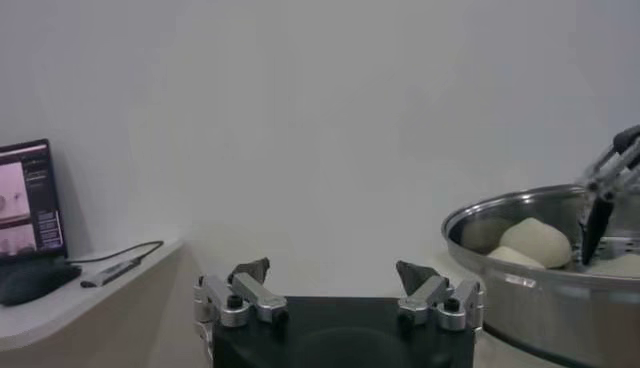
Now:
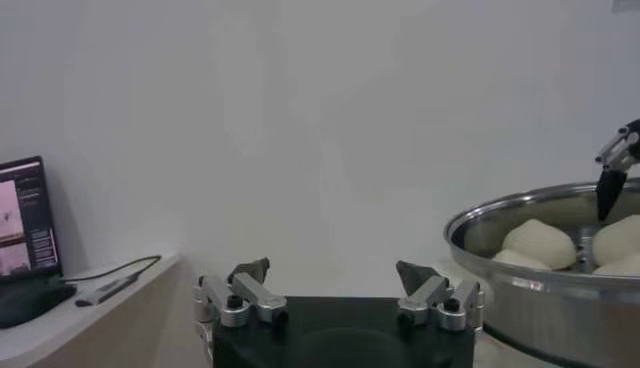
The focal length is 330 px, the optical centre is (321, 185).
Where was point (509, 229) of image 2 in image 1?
[507, 226]
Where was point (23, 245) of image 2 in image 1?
[29, 226]
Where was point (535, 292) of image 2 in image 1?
[527, 289]
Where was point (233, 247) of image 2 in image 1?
[234, 235]
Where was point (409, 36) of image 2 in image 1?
[416, 30]
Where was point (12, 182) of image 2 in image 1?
[19, 164]
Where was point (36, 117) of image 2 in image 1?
[43, 100]
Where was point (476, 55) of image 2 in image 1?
[483, 52]
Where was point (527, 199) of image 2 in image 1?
[526, 198]
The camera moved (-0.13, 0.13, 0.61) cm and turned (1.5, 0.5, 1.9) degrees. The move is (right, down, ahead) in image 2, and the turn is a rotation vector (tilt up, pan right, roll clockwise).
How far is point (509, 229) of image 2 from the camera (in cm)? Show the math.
In image 1: (507, 226)
Lens distortion: small
Corrected for the turn = (507, 226) rotated by (-1.5, -0.5, -1.9) degrees = (505, 228)
Disparity in x = 505 - 509 = -4 px, too small to triangulate
Depth by eye ≈ 44.1 cm
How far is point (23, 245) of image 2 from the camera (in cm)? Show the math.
In image 1: (29, 226)
Lens distortion: small
Corrected for the turn = (29, 226) rotated by (-1.5, -0.5, -1.9) degrees = (24, 245)
Disparity in x = 24 - 23 = 1 px, too small to triangulate
Depth by eye ≈ 65.7 cm
